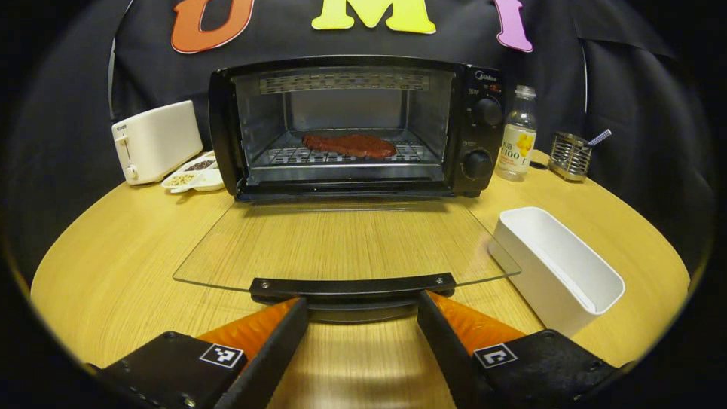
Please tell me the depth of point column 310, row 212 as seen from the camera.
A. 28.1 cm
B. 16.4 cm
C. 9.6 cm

A

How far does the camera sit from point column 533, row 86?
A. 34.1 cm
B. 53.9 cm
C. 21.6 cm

B

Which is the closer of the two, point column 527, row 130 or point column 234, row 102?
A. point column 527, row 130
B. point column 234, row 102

B

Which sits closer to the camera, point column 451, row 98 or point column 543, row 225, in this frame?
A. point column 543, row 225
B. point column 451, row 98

A

